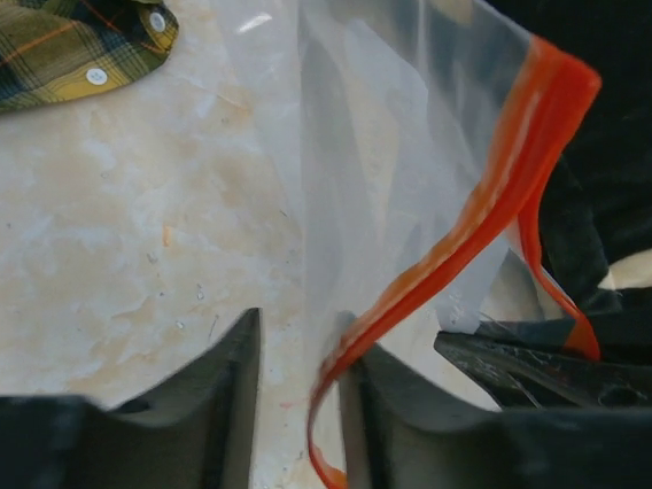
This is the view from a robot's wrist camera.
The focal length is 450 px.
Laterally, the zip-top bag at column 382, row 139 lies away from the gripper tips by 74 millimetres right.
